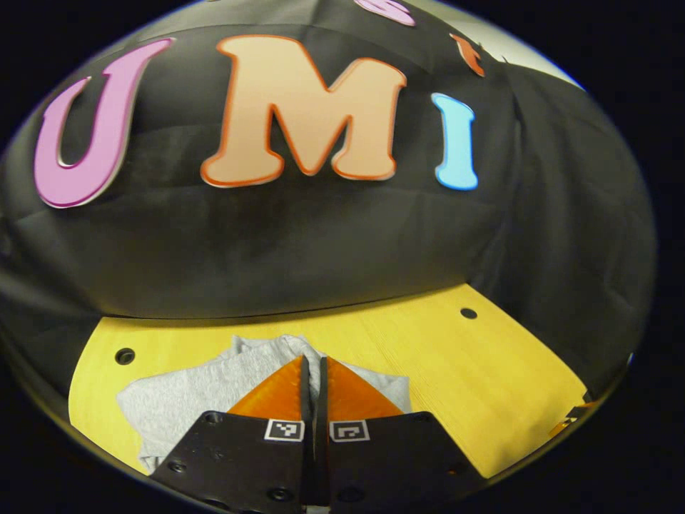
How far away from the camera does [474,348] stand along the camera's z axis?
435mm

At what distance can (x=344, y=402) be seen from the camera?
0.289ft

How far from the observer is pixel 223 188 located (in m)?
0.286

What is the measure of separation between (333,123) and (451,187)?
0.311 meters

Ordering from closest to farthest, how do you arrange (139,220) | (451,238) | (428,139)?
(139,220), (428,139), (451,238)

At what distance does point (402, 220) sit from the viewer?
45.3 centimetres

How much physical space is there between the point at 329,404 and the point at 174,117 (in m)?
0.393

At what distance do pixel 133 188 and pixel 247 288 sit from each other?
0.293 metres

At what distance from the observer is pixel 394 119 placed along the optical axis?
0.336m

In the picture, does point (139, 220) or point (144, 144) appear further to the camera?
point (139, 220)

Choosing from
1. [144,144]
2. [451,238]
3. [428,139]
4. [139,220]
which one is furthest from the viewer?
[451,238]

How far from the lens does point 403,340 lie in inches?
17.90

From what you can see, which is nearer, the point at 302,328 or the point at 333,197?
the point at 333,197

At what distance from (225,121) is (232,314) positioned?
0.408 meters

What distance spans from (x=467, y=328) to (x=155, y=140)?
769 mm

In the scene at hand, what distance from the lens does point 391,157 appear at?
372mm

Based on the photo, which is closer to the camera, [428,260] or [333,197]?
[333,197]

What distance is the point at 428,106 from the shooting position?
34.3 cm

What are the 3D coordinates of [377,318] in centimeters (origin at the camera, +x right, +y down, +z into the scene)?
(8.6, 16.3, 51.8)

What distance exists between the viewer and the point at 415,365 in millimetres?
388

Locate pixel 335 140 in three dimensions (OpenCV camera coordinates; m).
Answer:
(-0.007, -0.209, 0.318)

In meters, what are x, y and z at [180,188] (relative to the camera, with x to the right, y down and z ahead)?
(-0.231, -0.115, 0.257)

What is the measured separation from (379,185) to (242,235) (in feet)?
0.846
